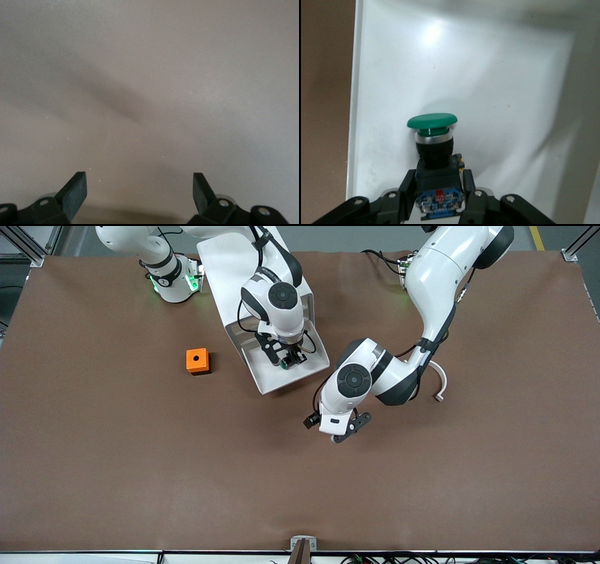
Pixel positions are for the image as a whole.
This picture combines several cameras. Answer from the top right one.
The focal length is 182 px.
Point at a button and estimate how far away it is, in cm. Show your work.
Location: (432, 122)
Edges: (408, 127), (455, 122)
Span in pixels = sqrt((455 - 408)^2 + (127 - 122)^2) = 47 px
Real span: about 3.8 cm
Distance = focal length * real span / span in pixels = 182 * 3.8 / 47 = 14.7 cm
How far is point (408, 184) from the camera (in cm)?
13.3
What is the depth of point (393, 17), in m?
0.173
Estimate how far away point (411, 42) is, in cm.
17.6
